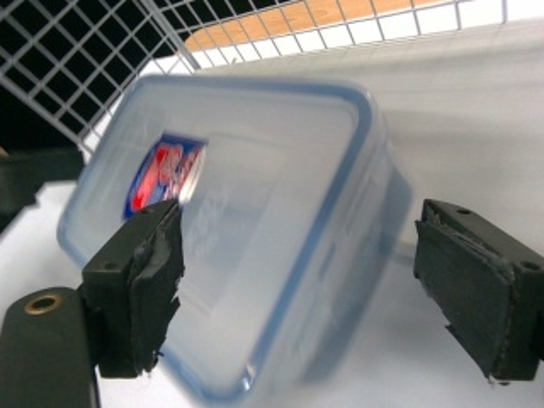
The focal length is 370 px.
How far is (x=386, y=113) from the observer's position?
23.0 centimetres

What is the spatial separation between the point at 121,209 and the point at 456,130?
188 millimetres

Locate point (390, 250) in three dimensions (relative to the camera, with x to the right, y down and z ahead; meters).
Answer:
(0.060, 0.024, 0.188)

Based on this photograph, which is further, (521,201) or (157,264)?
(521,201)

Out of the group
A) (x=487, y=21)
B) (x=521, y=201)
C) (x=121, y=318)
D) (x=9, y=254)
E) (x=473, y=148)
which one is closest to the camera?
(x=121, y=318)

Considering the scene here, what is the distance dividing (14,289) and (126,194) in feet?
0.796

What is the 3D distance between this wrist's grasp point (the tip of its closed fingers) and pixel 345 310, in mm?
90

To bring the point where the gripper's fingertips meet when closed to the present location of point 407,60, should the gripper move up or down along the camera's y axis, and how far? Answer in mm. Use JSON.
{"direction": "up", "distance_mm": 103}

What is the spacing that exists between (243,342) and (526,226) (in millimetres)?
125

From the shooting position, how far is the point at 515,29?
0.216 metres

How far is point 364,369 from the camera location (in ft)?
0.540

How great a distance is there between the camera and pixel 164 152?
207mm

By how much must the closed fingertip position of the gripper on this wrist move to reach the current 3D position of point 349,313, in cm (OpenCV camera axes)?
(3.1, 4.8, 7.0)

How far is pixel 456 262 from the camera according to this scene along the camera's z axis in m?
0.084

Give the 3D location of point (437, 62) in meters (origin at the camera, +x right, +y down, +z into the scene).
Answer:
(0.105, -0.090, 0.233)

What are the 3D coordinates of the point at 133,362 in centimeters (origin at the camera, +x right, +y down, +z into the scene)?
(-2.7, 3.1, 7.2)

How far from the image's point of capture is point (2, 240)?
0.437 meters

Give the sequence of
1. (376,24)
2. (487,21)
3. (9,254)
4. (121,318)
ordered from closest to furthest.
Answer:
(121,318)
(487,21)
(376,24)
(9,254)

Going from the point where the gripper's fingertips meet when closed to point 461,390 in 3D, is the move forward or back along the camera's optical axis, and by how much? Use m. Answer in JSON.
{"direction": "forward", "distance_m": 0.031}

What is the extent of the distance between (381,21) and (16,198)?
0.266 metres

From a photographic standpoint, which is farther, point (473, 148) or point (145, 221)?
point (473, 148)

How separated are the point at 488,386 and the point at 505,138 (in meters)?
0.114

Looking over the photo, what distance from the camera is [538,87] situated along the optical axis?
188 millimetres

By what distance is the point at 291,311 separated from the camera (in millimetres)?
123

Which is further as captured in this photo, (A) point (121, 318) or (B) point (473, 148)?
(B) point (473, 148)

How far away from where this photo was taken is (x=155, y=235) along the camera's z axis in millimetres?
84

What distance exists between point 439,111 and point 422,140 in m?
0.021
